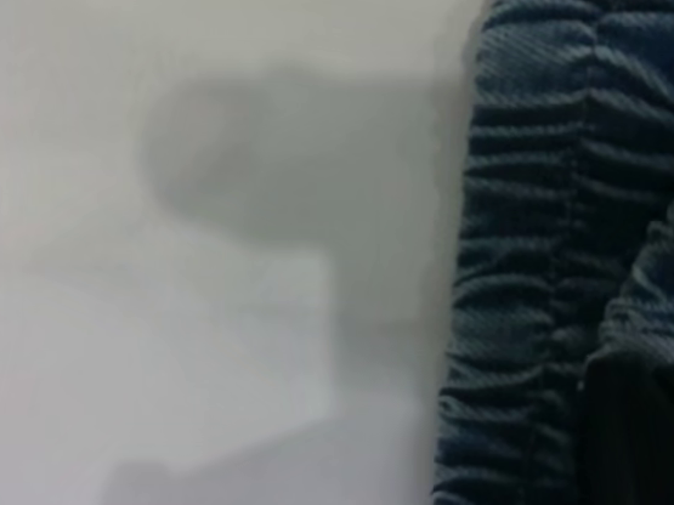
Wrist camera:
The Euclidean distance from the spot at pixel (137, 410) to the ruched waistband near (538, 253) measures 3 inches.
In the real scene, the spot at pixel (618, 78) and the spot at pixel (322, 56) are separated by 2 inches, point to point.
In this image, the depth of the ruched waistband near (538, 253) is roughly 5 inches.
